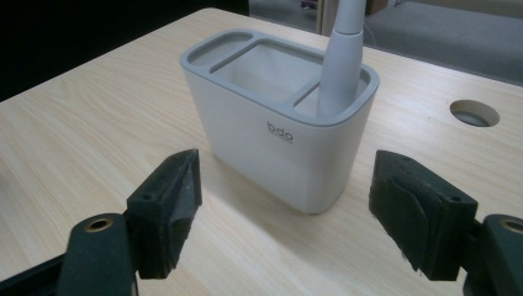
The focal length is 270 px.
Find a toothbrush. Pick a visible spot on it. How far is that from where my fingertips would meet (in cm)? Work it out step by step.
Where the fingertips would meet: pixel (282, 163), depth ≈ 11.2 cm
Toothbrush: pixel (342, 59), depth ≈ 15.0 cm
Forward = object depth - fingertip depth = 15.0 - 11.2 = 3.8 cm
Right of the fingertips ≈ 3.7 cm
Down from the fingertips ≈ -5.6 cm
Distance = sqrt(forward^2 + right^2 + down^2) = sqrt(3.8^2 + 3.7^2 + (-5.6)^2) = 7.7 cm
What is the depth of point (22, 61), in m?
0.676
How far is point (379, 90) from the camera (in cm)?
34.4
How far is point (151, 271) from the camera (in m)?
0.069
